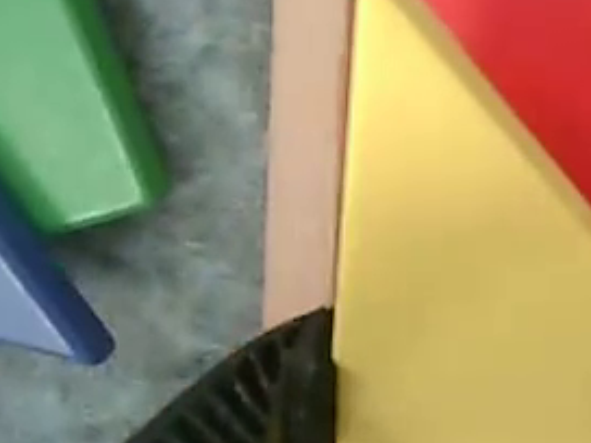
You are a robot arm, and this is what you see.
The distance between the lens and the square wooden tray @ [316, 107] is 14.5 cm.
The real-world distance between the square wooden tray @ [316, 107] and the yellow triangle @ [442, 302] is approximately 3.9 cm.
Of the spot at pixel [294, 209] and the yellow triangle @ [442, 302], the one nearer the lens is the yellow triangle @ [442, 302].
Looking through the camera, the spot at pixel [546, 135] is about 13.5 cm away.
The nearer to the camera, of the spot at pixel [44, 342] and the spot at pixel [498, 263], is the spot at pixel [498, 263].
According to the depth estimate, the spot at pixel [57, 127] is 15.3 cm from the camera.
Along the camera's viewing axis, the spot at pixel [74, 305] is 15.8 cm out.
